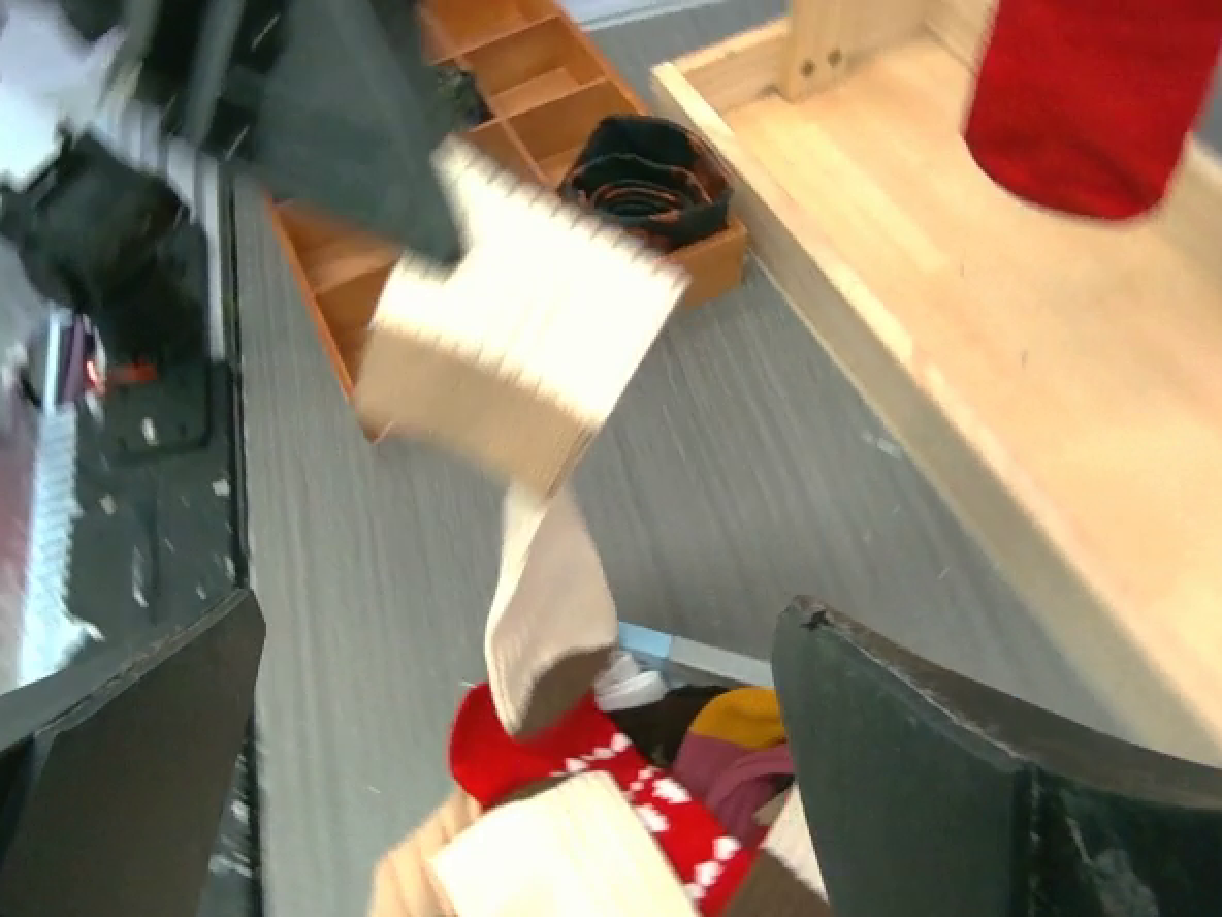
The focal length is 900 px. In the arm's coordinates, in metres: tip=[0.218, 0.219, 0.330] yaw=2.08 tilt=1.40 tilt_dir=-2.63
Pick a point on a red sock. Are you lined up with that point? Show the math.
Red sock: at (1099, 67)
Where the gripper would land if lowered straight down: (545, 844)
Offset right in the image ~ 0.199 m
Offset up in the image ~ 0.222 m
Image right, in the arm's axes = (cos(yaw), sin(yaw)) = (cos(2.08), sin(2.08)) = (-0.487, 0.873)
Image up, in the arm's axes = (-sin(yaw), cos(yaw)) = (-0.873, -0.487)
Move = offset right * image right + offset up * image up = 0.199 * (-0.487, 0.873) + 0.222 * (-0.873, -0.487) = (-0.291, 0.066) m
New position = tip + move = (0.218, 0.219) + (-0.291, 0.066) = (-0.073, 0.285) m
Distance to move = sqrt((-0.291)**2 + 0.066**2) = 0.298 m
Lined up (within 0.02 m)? 0.298 >= 0.02, so no
